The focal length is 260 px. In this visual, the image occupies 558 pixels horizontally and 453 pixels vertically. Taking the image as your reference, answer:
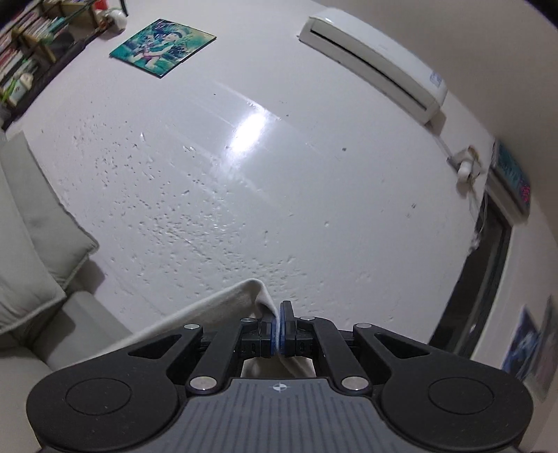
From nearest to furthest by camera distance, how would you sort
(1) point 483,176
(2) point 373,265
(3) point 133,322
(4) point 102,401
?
1. (4) point 102,401
2. (3) point 133,322
3. (2) point 373,265
4. (1) point 483,176

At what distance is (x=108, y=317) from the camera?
67.2 centimetres

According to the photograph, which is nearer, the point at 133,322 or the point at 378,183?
the point at 133,322

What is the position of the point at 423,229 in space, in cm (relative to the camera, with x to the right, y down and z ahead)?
(59.2, -7.2, 95.1)

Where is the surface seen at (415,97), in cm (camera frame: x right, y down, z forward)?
(63.4, -70.2, 94.8)

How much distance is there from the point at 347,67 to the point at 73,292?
1.521 metres

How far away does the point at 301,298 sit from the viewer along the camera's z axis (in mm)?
850

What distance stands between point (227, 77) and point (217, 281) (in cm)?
87.7

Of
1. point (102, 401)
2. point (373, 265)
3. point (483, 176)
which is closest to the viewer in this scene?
point (102, 401)

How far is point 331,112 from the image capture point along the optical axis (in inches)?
38.75

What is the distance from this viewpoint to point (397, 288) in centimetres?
89.5

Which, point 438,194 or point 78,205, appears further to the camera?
point 438,194

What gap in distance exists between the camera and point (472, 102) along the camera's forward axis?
1.124 m

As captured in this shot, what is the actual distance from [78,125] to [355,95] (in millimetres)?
1318

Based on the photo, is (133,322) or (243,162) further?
(243,162)

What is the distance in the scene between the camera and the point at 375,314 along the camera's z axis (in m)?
0.870

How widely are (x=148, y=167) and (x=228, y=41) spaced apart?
0.806 m

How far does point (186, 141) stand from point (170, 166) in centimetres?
11.6

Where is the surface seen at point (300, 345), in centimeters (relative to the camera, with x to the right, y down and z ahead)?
(0.8, 3.9, 9.7)

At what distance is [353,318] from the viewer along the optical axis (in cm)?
85.9

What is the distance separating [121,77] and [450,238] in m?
1.751

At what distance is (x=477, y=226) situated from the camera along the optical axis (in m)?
1.015

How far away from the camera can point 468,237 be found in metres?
0.989
